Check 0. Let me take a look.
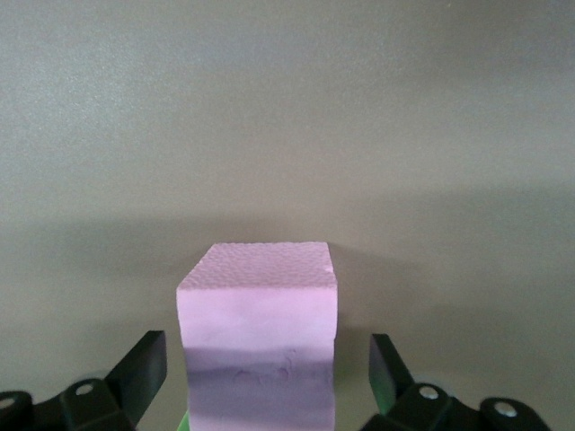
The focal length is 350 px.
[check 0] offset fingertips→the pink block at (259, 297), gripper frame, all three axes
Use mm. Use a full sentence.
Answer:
The three-part move needed to put the fingertips on the pink block at (259, 297) is 1 mm to the left, 38 mm up and 35 mm back.
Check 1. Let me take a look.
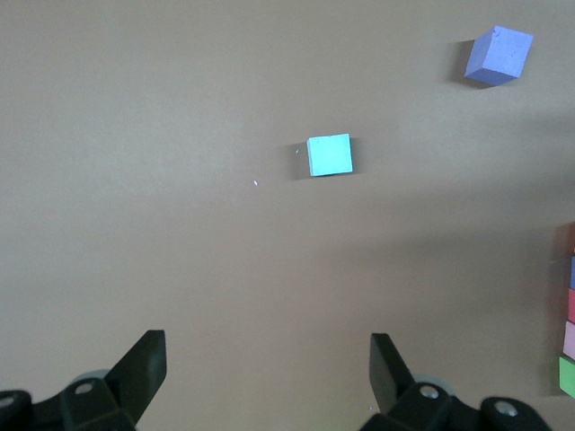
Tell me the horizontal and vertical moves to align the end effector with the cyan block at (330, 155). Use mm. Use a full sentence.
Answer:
The sideways and vertical offset from the gripper's axis to the cyan block at (330, 155) is 71 mm to the right and 127 mm up.
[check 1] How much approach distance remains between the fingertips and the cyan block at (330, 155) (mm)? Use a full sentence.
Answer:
Ignoring sideways offset, the cyan block at (330, 155) is ahead of the fingertips along the approach axis by 386 mm.
